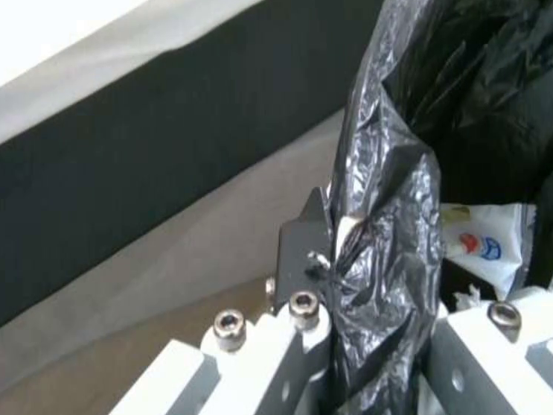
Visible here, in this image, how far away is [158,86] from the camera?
0.894 feet

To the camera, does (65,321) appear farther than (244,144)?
Yes

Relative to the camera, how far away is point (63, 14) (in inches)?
7.66

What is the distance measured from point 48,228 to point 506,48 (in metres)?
0.319

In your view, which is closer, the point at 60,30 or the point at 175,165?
the point at 60,30

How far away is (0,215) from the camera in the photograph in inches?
9.82

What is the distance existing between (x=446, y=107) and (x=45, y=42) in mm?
219

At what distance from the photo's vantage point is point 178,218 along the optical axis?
36.4 cm

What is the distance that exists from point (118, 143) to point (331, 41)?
0.669ft

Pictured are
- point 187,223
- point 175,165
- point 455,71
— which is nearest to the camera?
point 455,71

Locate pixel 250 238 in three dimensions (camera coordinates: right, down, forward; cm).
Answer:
(-3.0, 2.7, 41.4)

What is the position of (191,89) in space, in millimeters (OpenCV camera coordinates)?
(-68, -71, 290)

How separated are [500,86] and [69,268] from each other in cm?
33.5

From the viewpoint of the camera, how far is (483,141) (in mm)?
212

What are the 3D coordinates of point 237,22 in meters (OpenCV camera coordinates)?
(-0.030, -0.109, 0.283)

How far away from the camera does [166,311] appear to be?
1.497ft

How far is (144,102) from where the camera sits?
10.73 inches

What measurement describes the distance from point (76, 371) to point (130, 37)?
38.5cm

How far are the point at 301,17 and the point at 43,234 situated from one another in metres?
0.247

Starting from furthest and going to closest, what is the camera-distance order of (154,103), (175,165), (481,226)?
1. (175,165)
2. (154,103)
3. (481,226)

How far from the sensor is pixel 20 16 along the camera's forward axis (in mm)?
185

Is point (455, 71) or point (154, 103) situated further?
point (154, 103)

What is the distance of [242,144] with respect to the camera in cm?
34.6
